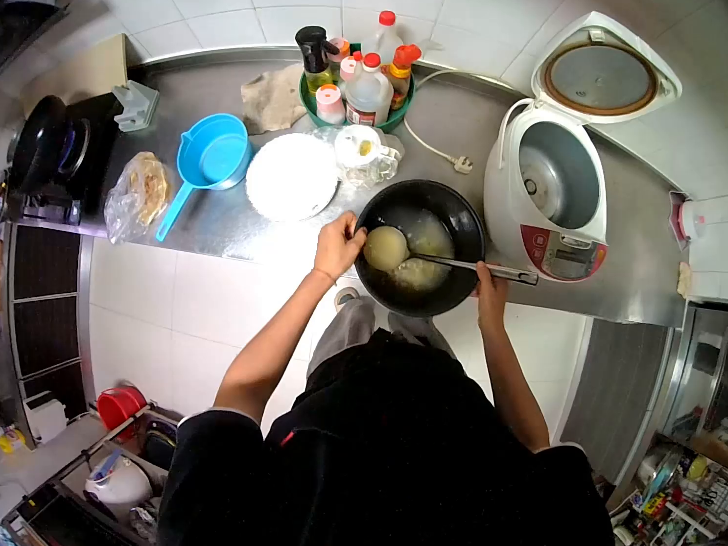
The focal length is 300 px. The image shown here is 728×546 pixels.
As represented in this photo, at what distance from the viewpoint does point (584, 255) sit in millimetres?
443

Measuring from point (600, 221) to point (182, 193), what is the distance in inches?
34.83

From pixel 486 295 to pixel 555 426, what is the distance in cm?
197.5

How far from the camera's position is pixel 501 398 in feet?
1.38

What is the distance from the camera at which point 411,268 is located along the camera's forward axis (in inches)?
24.52

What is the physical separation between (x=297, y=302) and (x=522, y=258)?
0.38 metres

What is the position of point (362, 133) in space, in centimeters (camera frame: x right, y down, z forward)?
(-0.5, -25.3, 50.3)

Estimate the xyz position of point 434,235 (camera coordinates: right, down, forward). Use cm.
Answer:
(15.0, -7.9, 62.2)

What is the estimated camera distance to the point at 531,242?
43.7cm

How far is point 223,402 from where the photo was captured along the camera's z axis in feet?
1.12

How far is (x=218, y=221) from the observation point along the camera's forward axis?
63.7 centimetres

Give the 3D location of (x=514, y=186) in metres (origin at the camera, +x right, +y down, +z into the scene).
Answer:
(0.259, -0.152, 0.460)

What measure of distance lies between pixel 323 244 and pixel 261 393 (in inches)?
9.25

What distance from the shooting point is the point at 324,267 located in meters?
0.44

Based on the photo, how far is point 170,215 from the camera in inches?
21.21

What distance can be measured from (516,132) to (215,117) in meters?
0.63

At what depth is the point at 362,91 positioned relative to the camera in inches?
18.34

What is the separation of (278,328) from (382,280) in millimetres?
272
